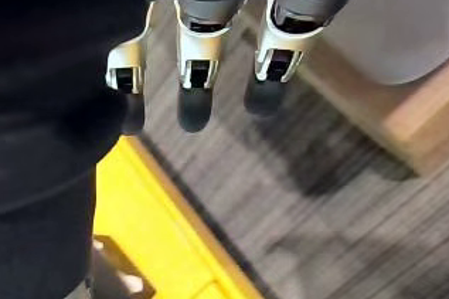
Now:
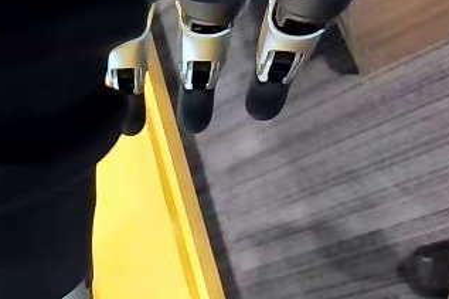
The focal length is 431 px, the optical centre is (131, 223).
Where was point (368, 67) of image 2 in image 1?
[427, 168]
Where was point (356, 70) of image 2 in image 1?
[414, 173]
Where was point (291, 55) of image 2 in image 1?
on the gripper
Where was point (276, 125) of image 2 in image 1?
[351, 250]
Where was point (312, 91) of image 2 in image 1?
[374, 206]
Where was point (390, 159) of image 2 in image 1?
out of view
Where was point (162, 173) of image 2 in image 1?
out of view
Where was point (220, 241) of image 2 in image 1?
out of view
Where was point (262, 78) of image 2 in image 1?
on the gripper
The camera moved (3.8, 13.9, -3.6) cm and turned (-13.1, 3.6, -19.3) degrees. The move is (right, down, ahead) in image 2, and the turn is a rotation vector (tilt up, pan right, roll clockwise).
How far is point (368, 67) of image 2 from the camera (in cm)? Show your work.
Match in image 1: (427, 168)
Lens distortion: small
Without the rotation = (427, 168) rotated by (13.1, -3.6, 19.3) degrees = (415, 168)
Parallax in y = 168 − 67 = 101 px
Pixels from centre = 168 − 223 = -55 px
Depth = (focal length × move down − pixels from centre × move ahead) / parallax = (431 × 13.9 − (-55) × (-3.6)) / 101 = (5990.9 − 198) / 101 = 5792.9 / 101 = 57.4 cm
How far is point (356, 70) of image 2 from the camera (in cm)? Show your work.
Match in image 1: (414, 173)
Lens distortion: small
Without the rotation = (414, 173) rotated by (13.1, -3.6, 19.3) degrees = (401, 168)
Parallax in y = 168 − 70 = 98 px
Pixels from centre = 168 − 223 = -55 px
Depth = (focal length × move down − pixels from centre × move ahead) / parallax = (431 × 13.9 − (-55) × (-3.6)) / 98 = (5990.9 − 198) / 98 = 5792.9 / 98 = 59.1 cm
